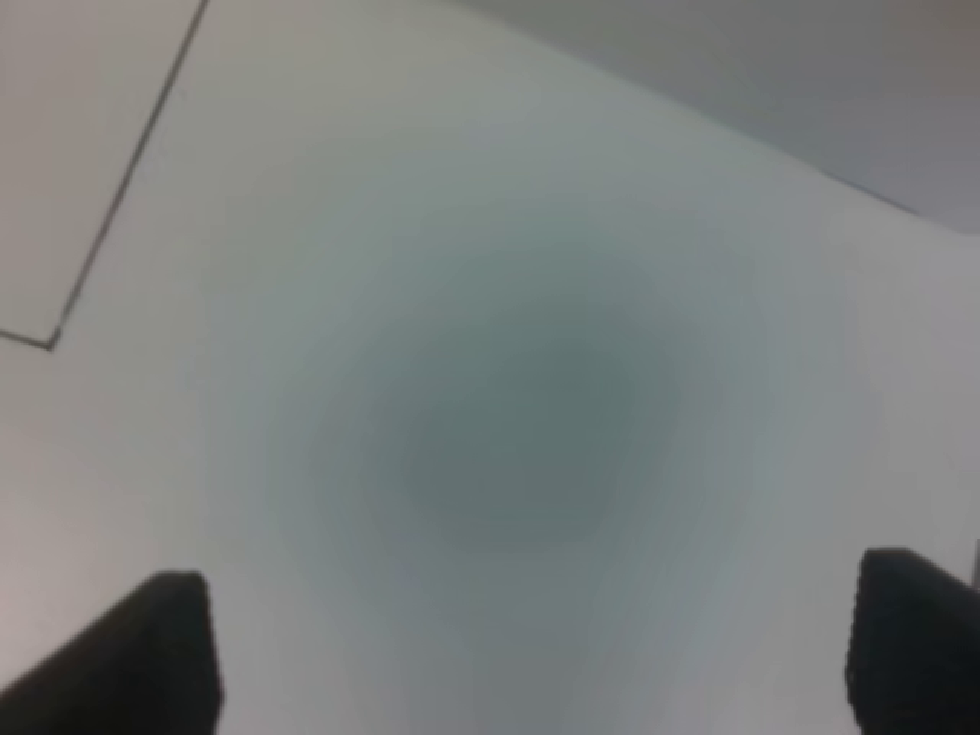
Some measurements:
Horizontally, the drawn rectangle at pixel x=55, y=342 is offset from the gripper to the left.
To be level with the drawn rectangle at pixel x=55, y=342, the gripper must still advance 26.5 cm.
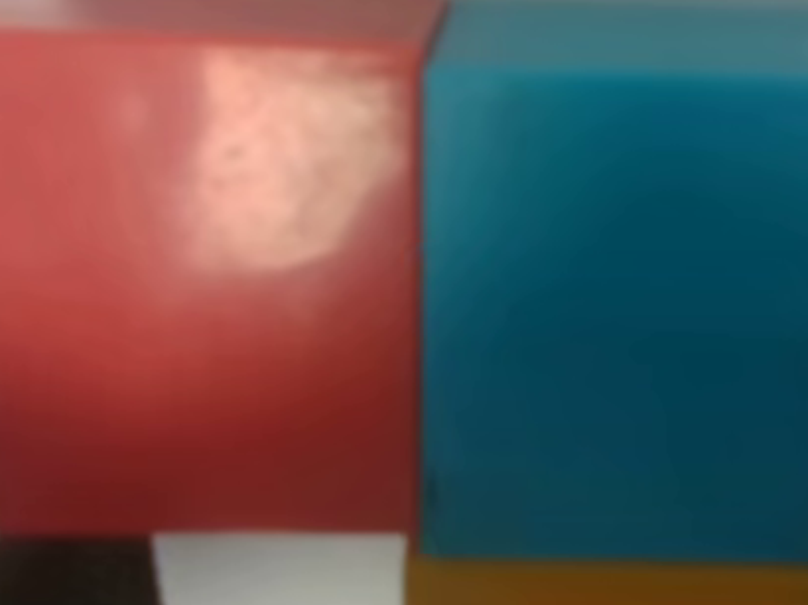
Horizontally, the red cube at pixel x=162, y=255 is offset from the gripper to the left.
